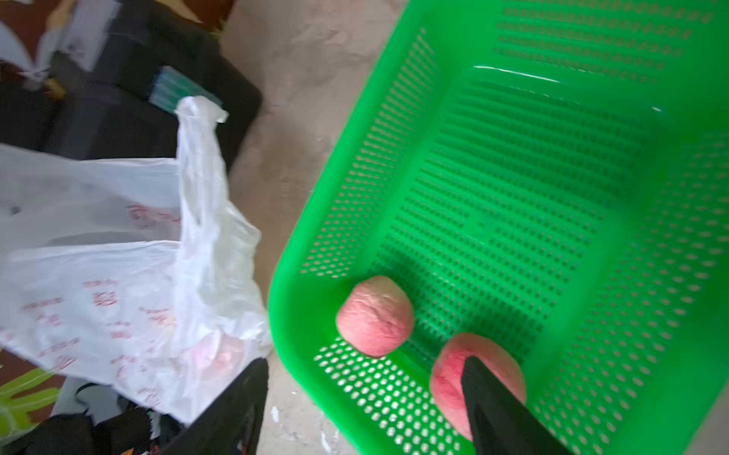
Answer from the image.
1. Looking at the image, does the bag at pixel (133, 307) sit to the right of the end effector?
no
2. fingertips to the bag, forward component along the gripper's axis only? Roughly is fine.
155 mm
